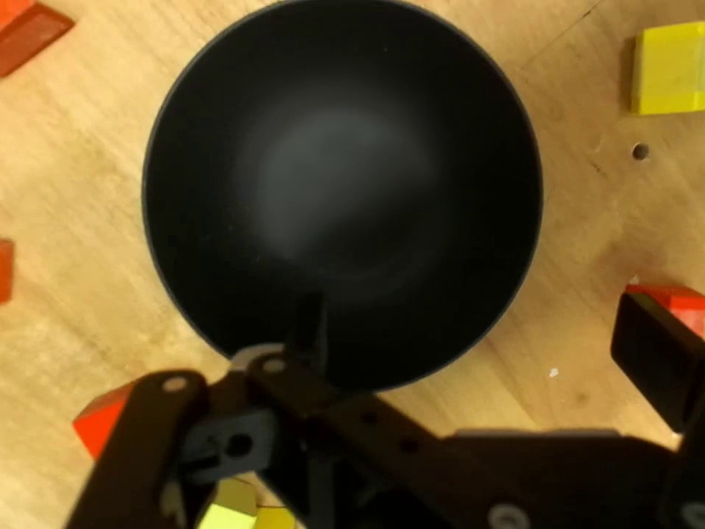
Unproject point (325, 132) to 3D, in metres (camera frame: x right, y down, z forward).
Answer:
(-0.014, -0.069, 0.283)

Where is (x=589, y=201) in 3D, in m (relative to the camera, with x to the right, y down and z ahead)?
(0.136, -0.036, 0.304)

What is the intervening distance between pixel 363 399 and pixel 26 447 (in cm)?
30.1

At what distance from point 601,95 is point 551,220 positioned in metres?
0.073

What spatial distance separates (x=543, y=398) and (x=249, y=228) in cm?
20.6

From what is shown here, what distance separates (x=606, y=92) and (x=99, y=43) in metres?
0.265

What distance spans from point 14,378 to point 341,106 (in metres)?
0.232

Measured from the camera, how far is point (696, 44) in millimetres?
250

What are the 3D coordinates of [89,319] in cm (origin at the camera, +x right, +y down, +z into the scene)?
(-14.3, 3.0, 30.3)

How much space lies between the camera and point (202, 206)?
9.97 inches

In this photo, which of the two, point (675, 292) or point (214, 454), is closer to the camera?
point (214, 454)

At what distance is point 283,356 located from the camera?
0.386ft

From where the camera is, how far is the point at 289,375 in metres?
0.111

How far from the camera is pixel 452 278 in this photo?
11.16 inches

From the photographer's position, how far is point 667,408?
0.425 feet

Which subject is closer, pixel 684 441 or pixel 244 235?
pixel 684 441

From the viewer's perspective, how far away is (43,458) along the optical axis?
31.8 centimetres

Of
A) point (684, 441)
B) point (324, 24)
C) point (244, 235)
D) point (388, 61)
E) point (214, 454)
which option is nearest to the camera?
point (684, 441)

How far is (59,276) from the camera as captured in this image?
0.297 metres

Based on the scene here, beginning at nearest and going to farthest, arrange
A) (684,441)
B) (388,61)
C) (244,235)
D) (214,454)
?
(684,441)
(214,454)
(388,61)
(244,235)

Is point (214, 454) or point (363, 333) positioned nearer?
point (214, 454)

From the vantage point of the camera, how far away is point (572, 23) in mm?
282

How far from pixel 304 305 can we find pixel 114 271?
19.1 centimetres
